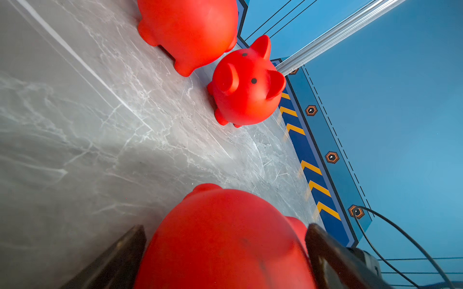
Before grasping the gripped red piggy bank at (193, 27), what lateral and vertical alignment move is needed (millimeters)?
34 millimetres left, 111 millimetres up

For the next grasp on the pig at (246, 85), shift left or shift right?
right

What's the distance from my viewpoint to the pig at (246, 85) (millimeters)?
203 millimetres

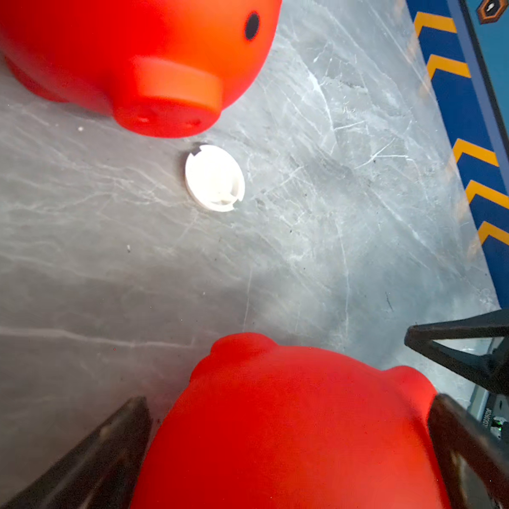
What's the distance from my viewpoint to the red piggy bank at (289, 426) (millimeters)?
73 millimetres

